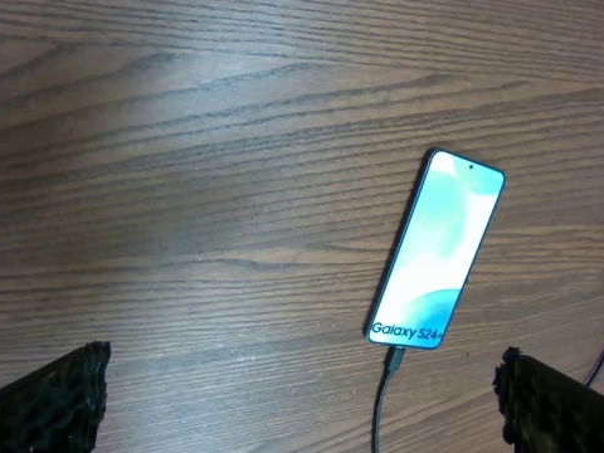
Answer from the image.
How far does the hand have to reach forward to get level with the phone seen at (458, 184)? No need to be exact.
9 inches
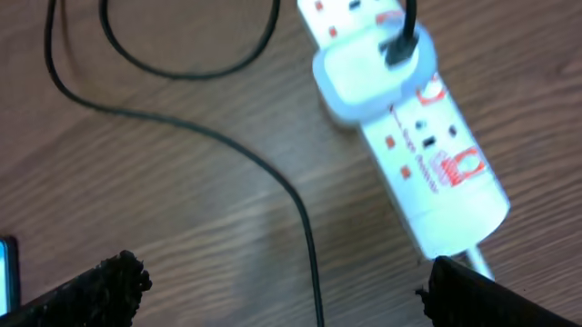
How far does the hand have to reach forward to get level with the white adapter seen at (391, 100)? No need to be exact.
4 inches
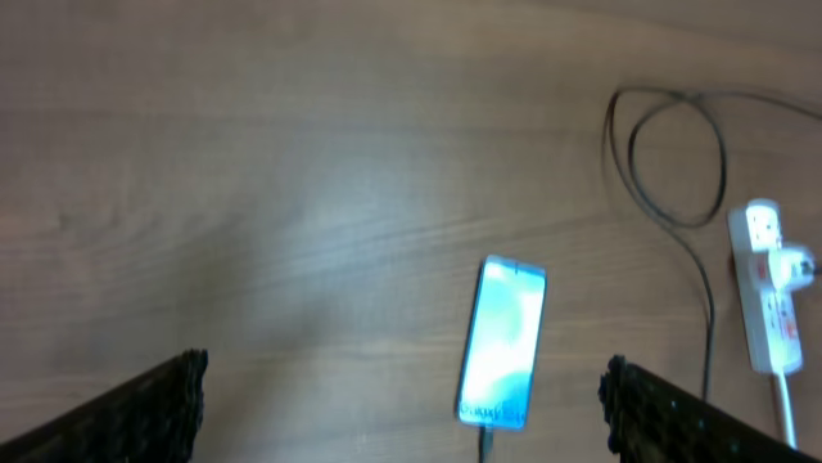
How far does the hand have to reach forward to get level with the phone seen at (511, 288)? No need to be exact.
11 inches
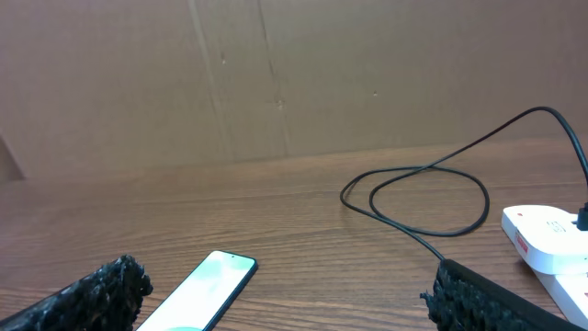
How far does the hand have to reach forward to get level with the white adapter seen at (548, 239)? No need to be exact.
6 inches
